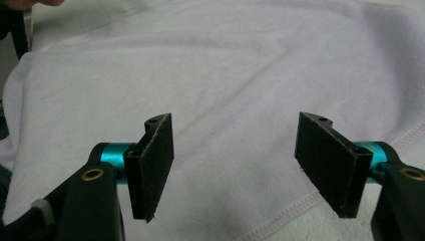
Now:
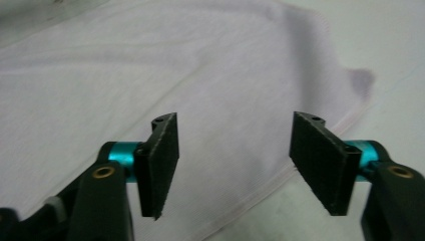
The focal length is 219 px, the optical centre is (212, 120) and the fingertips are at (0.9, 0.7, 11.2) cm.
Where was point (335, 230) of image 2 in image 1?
out of view
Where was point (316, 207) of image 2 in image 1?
out of view
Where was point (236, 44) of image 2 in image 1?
[317, 36]
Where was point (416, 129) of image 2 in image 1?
out of view
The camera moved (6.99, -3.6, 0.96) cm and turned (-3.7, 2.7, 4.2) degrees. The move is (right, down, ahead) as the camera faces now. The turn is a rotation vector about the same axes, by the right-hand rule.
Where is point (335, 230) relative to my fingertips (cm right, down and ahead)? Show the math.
Same point in image 1: out of view, so can't triangulate
Depth by eye ≈ 12.1 cm
Right of the camera ≈ 6.9 cm
Down from the camera ≈ 6.2 cm
From the fingertips = (right, down, depth) - fingertips = (6.9, 6.2, 12.1) - (0.9, 0.7, 11.2) = (6.0, 5.5, 0.9) cm
Would closing now pinch that exact spot? no
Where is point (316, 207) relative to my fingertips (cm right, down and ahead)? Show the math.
Same point in image 1: out of view, so can't triangulate
Depth by eye ≈ 12.8 cm
Right of the camera = (x - centre x) × depth / focal length = (316 - 212) × 12.8 / 219 = 6.1 cm
Down from the camera = (y - centre y) × depth / focal length = (207 - 120) × 12.8 / 219 = 5.1 cm
From the fingertips = (right, down, depth) - fingertips = (6.1, 5.1, 12.8) - (0.9, 0.7, 11.2) = (5.2, 4.4, 1.6) cm
Would closing now pinch that exact spot? no
